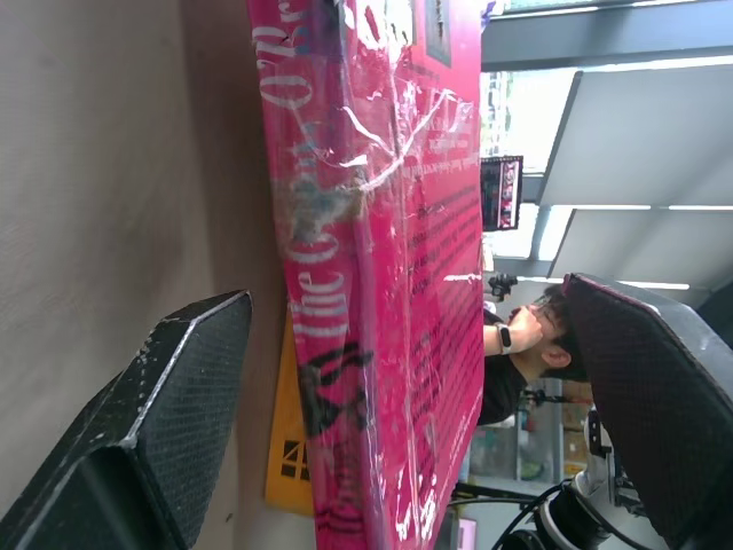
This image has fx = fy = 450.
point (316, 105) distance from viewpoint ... 0.089m
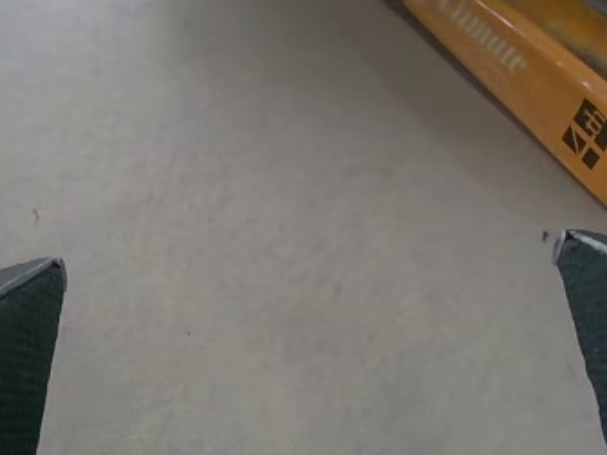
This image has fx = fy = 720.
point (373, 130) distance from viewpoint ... 0.182m
